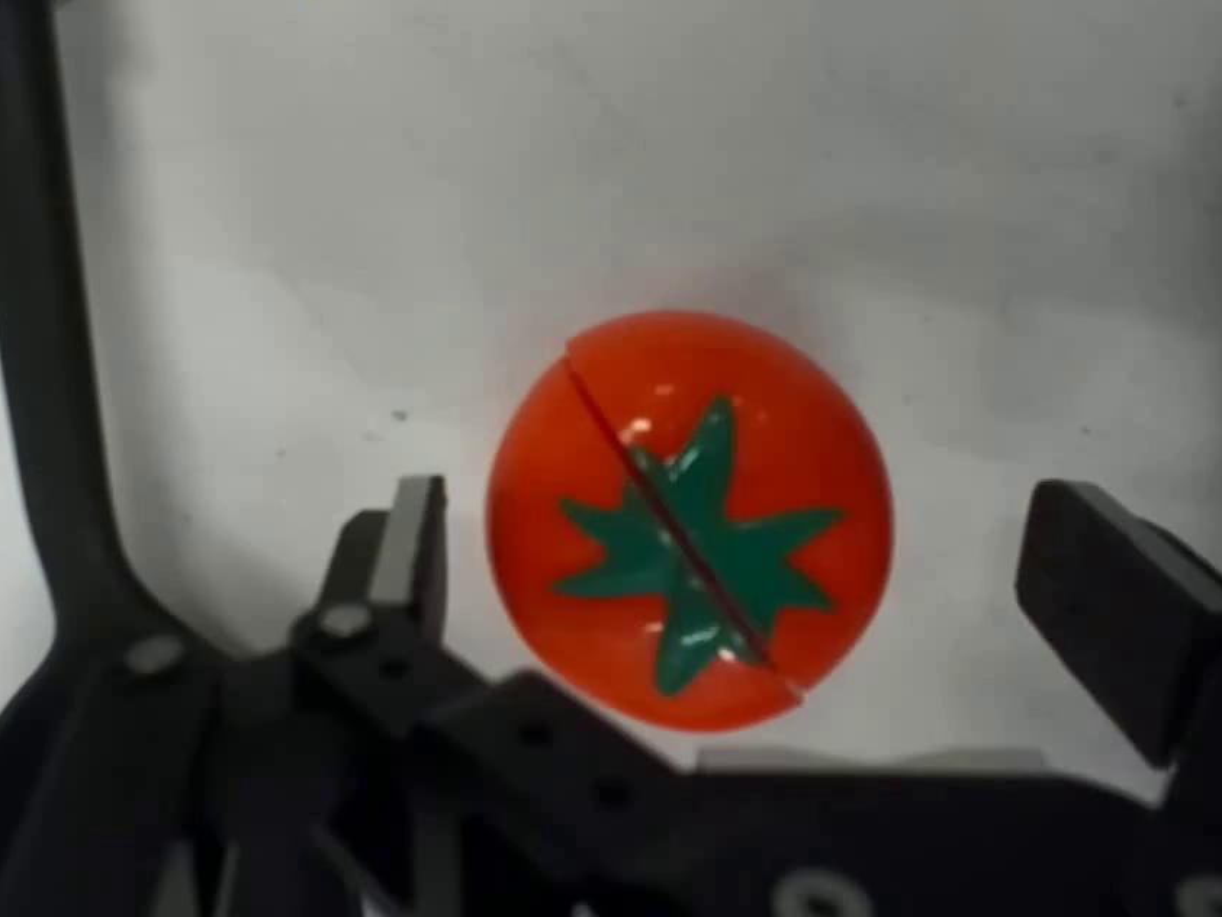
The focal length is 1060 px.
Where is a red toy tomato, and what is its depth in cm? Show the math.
Pixel: (687, 505)
Endpoints: (529, 393), (848, 648)
Size in pixels = √((848 − 529)² + (648 − 393)²) = 408 px
Real size ≈ 5.6 cm
Depth = focal length × real size ÷ size in pixels = 1060 × 5.6 ÷ 408 = 14.5 cm
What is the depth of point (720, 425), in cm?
14.1
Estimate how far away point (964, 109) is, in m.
0.170
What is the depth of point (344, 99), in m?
0.177
